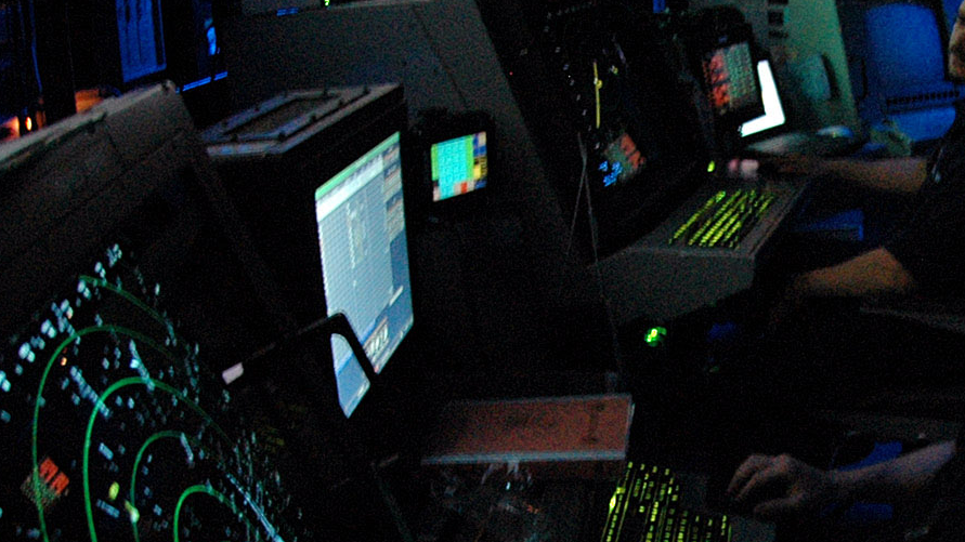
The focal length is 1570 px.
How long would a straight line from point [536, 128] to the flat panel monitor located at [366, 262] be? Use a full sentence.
Measured in 3D, the distance from point [536, 128] to the flat panel monitor located at [366, 262] is 0.68 meters.

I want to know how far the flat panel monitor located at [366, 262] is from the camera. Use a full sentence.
The photo places the flat panel monitor located at [366, 262] at a depth of 1.86 meters.

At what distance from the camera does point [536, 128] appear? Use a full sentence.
The photo places point [536, 128] at a depth of 2.47 meters.

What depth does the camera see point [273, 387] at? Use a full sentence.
The z-distance from the camera to point [273, 387] is 1.24 meters.

